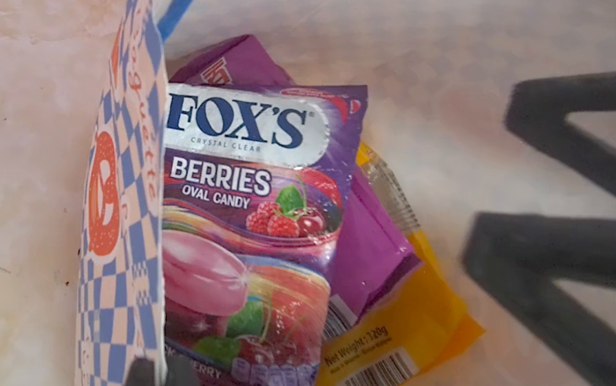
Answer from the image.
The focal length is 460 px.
The spot at (140, 270) has a depth from the camera of 3.9 inches.
The spot at (41, 264) lies at roughly 11.7 inches from the camera.
The range from the camera to the spot at (375, 372) is 12.1 inches.
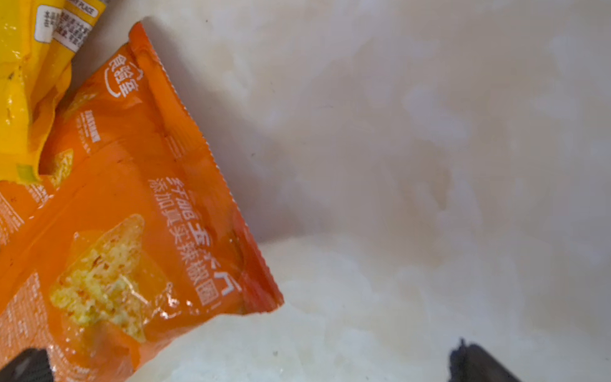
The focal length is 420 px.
The spot at (500, 45) has a depth from the camera of 6.1 inches.
The spot at (488, 261) lies at roughly 6.2 inches from the camera.
The range from the camera to the spot at (232, 132) is 6.9 inches.
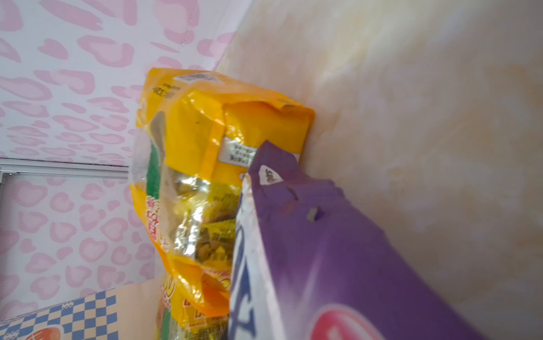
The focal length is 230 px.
The spot at (444, 184) has a depth from the camera of 3.4 inches.
The spot at (428, 126) lies at roughly 3.6 inches from the camera.
The range from the camera to the spot at (440, 267) is 3.3 inches.
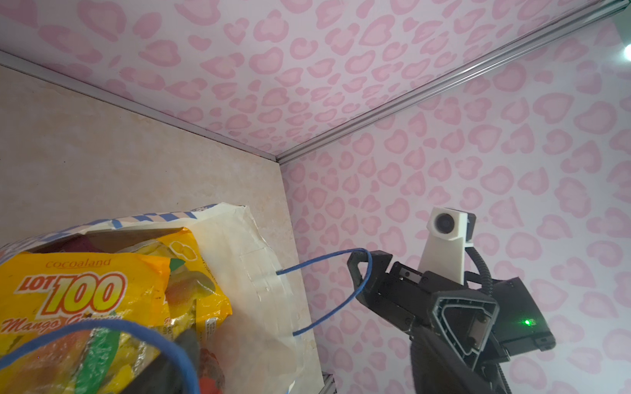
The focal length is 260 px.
The spot at (329, 125) has a depth from the camera of 33.9 inches.
The spot at (361, 6) lies at roughly 18.4 inches from the camera.
The range from the camera to the spot at (398, 237) is 31.9 inches.
